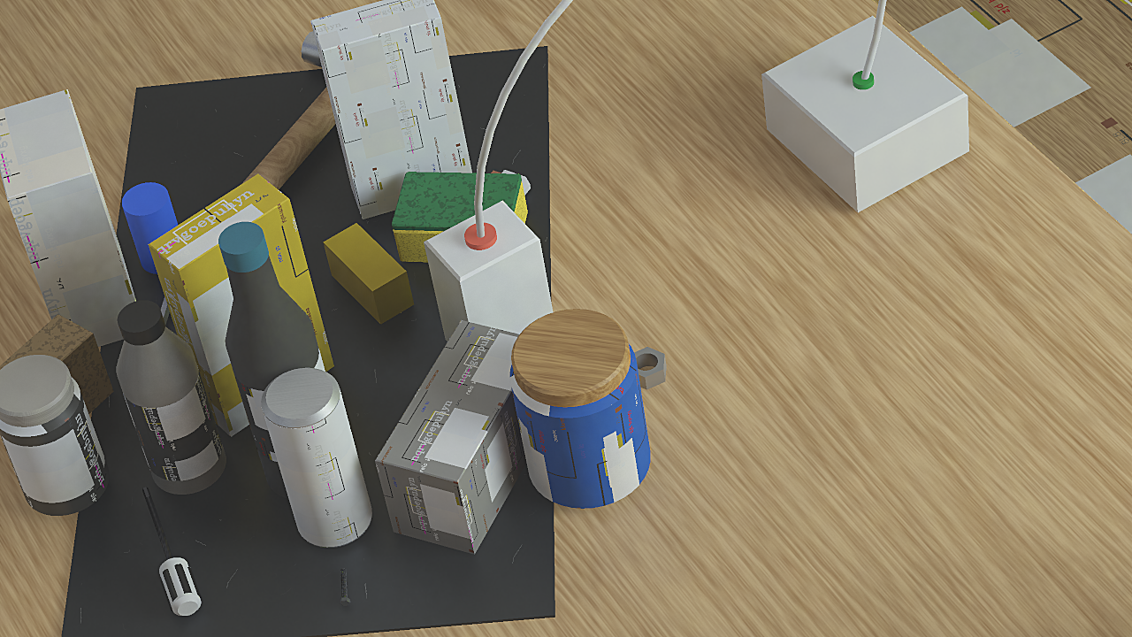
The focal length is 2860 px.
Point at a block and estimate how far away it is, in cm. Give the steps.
Position in the image: (369, 273)
Endpoints: (332, 236), (405, 309)
Size in the image = sqrt((405 - 332)^2 + (309 - 236)^2) = 103 px
Real size ≈ 7.8 cm
Depth = focal length * real size / size in the image = 2860 * 7.8 / 103 = 216.6 cm
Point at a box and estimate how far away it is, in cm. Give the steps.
Position in the image: (63, 215)
Endpoints: (23, 102), (104, 344)
Size in the image = sqrt((104 - 23)^2 + (344 - 102)^2) = 255 px
Real size ≈ 19.0 cm
Depth = focal length * real size / size in the image = 2860 * 19.0 / 255 = 213.1 cm
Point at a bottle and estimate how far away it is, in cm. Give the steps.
Position in the image: (167, 402)
Endpoints: (128, 409), (203, 384)
Size in the image = sqrt((203 - 128)^2 + (409 - 384)^2) = 79 px
Real size ≈ 5.4 cm
Depth = focal length * real size / size in the image = 2860 * 5.4 / 79 = 195.5 cm
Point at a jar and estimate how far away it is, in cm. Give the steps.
Position in the image: (50, 436)
Endpoints: (20, 358), (76, 511)
Size in the image = sqrt((76 - 20)^2 + (511 - 358)^2) = 163 px
Real size ≈ 11.8 cm
Depth = focal length * real size / size in the image = 2860 * 11.8 / 163 = 207.0 cm
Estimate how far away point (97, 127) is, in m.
2.307
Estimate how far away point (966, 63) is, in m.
3.198
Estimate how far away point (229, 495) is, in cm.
201.4
